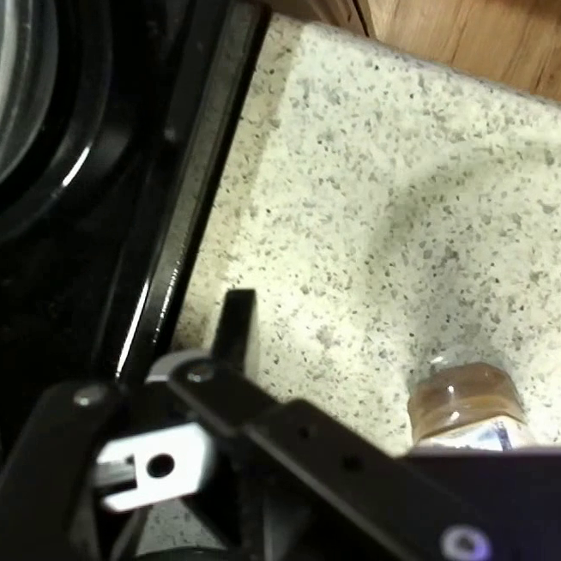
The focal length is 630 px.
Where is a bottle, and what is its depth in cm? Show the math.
Position in the image: (465, 409)
Edge pixels: (411, 422), (518, 400)
Span in pixels = √((518 − 411)² + (422 − 400)²) = 109 px
True span ≈ 5.5 cm
Depth = focal length × true span ÷ span in pixels = 630 × 5.5 ÷ 109 = 31.8 cm
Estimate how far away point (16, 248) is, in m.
0.33
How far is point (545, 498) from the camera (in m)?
0.09
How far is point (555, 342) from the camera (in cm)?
35.8
